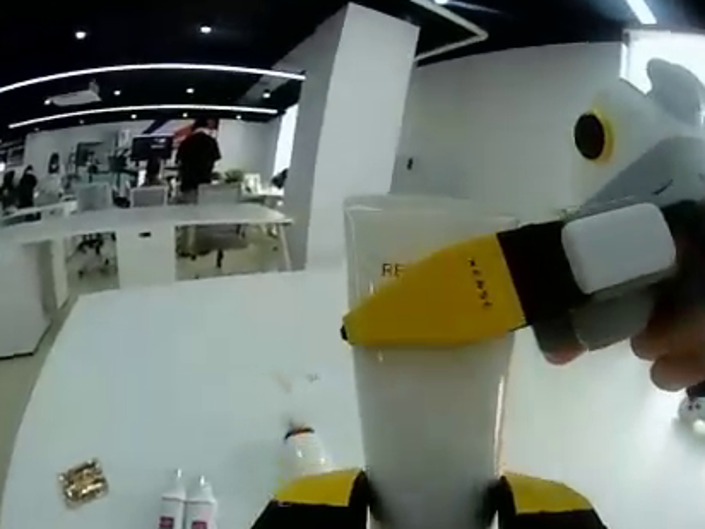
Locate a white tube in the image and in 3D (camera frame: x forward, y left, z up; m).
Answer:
(428,445), at (0.091, -0.020, -0.051)

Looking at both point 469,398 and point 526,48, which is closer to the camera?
point 469,398

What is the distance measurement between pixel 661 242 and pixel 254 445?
1.398 ft

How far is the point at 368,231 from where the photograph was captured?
0.365 feet

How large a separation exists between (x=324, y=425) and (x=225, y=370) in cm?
20.4

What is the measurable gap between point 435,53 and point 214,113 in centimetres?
411.8

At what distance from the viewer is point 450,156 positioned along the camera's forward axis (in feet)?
10.320

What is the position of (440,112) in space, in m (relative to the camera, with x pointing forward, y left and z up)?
(3.259, -0.783, 1.511)

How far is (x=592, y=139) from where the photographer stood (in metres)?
0.129

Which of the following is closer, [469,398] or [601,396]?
[469,398]

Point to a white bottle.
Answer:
(303,454)

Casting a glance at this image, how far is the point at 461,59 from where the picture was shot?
9.997 ft

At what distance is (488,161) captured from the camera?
2.799 meters

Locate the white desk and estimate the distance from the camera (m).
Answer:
[168, 394], 0.455 m

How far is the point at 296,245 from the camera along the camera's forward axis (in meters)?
2.948

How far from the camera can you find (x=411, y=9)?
2.543 metres

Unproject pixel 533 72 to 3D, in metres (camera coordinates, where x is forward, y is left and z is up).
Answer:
(2.417, -1.357, 1.646)

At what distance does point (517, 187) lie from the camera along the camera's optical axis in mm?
2579

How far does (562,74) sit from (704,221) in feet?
9.765

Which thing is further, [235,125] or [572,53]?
[235,125]
